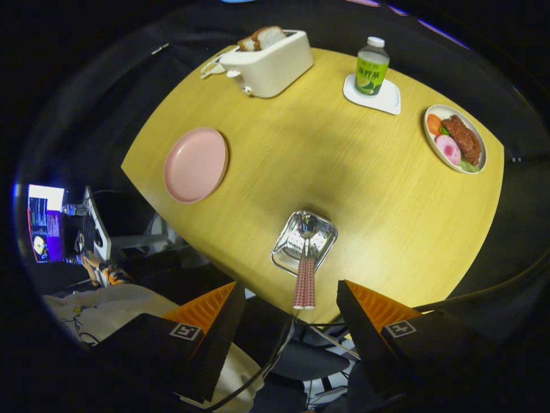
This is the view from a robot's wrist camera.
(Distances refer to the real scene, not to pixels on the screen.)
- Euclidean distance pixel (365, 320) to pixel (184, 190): 46.5 cm.
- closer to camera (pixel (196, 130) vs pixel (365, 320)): Pixel (365, 320).
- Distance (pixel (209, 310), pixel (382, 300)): 11.4 cm.
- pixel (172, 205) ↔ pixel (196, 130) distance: 22.9 cm.
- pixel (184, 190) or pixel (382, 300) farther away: Pixel (184, 190).
